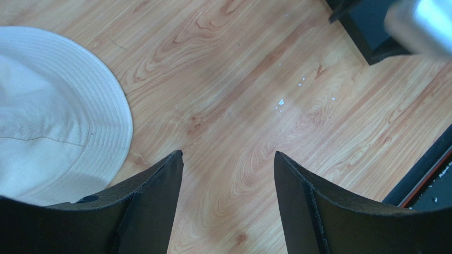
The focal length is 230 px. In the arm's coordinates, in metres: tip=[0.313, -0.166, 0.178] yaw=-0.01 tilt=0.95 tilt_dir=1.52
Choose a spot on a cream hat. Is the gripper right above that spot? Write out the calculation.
Cream hat: at (48, 116)
Going straight down, the gripper lands at: (220, 151)
Gap right in the picture ≈ -0.165 m
Gap up in the picture ≈ 0.032 m
Picture right, in the arm's axes = (cos(yaw), sin(yaw)) = (cos(-0.01), sin(-0.01)) = (1.000, -0.010)
Picture up, in the arm's axes = (-sin(yaw), cos(yaw)) = (0.010, 1.000)
Move = gap right * picture right + gap up * picture up = -0.165 * (1.000, -0.010) + 0.032 * (0.010, 1.000) = (-0.165, 0.034) m
New position = tip + move = (0.313, -0.166) + (-0.165, 0.034) = (0.148, -0.132) m
Length of the move = sqrt((-0.165)^2 + 0.034^2) = 0.168 m
Lined up (within 0.02 m)? 0.168 >= 0.02, so no
